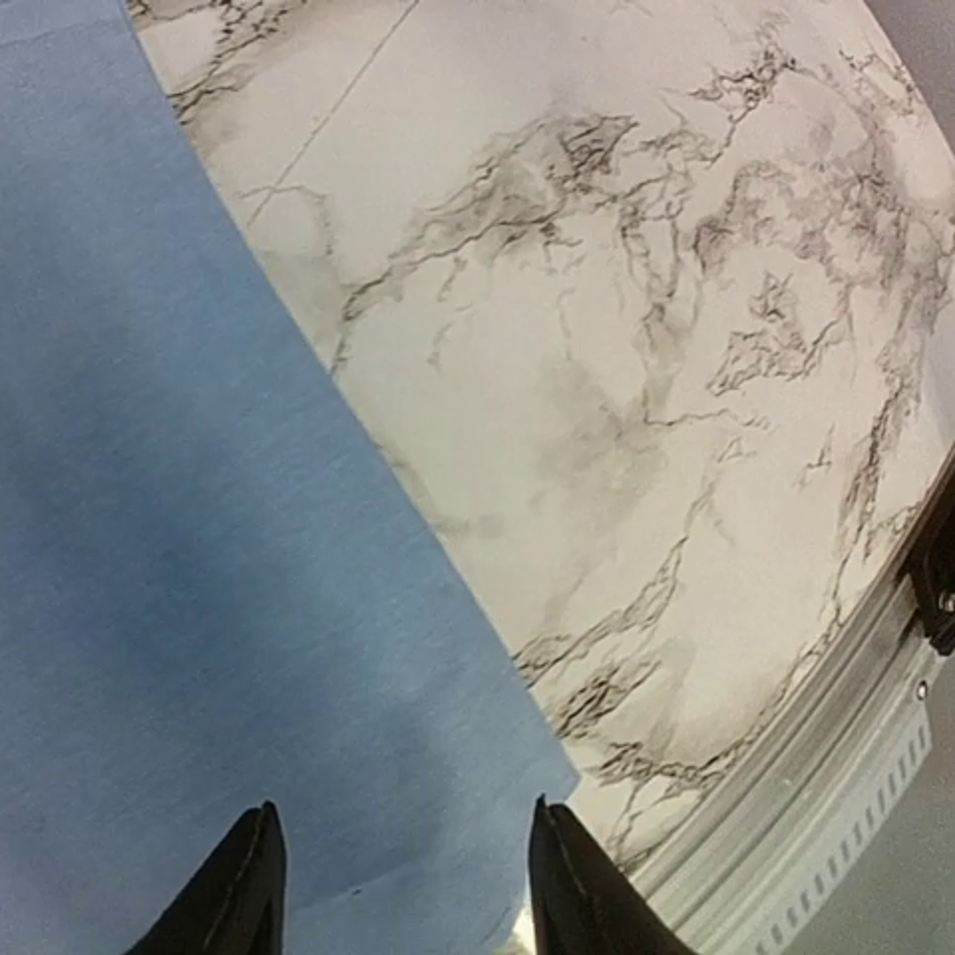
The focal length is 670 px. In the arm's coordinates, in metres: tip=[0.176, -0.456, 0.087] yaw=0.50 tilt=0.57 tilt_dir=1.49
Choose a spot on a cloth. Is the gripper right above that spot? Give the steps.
Cloth: at (398, 836)
Going straight down, the gripper lands at: (309, 711)
Gap right in the picture: about 0.024 m
Gap up in the picture: about -0.040 m
Picture right, in the arm's axes = (cos(yaw), sin(yaw)) = (cos(0.50), sin(0.50)) = (0.878, 0.479)
Picture up, in the arm's axes = (-sin(yaw), cos(yaw)) = (-0.479, 0.878)
Move = gap right * picture right + gap up * picture up = 0.024 * (0.878, 0.479) + (-0.040) * (-0.479, 0.878) = (0.040, -0.024) m
Goal = tip + move = (0.176, -0.456) + (0.040, -0.024) = (0.216, -0.480) m
Length of the move = sqrt(0.040^2 + (-0.024)^2) = 0.047 m
Lined up (within 0.02 m)? 0.047 >= 0.02, so no
